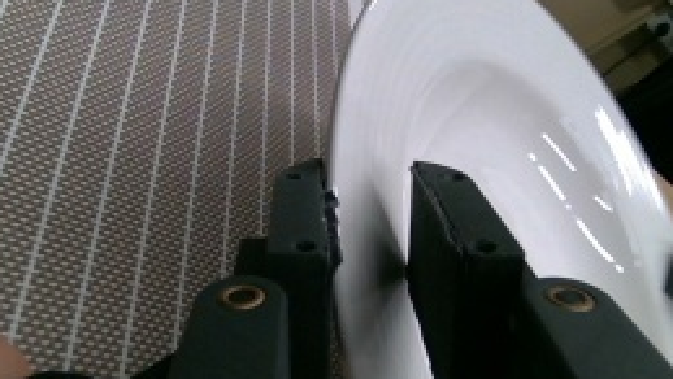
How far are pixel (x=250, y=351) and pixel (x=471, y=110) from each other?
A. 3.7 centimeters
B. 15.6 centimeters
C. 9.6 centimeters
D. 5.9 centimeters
B. 15.6 centimeters
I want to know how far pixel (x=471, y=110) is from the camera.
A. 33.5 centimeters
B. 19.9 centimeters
B. 19.9 centimeters
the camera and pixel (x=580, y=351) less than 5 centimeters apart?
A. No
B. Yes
A. No
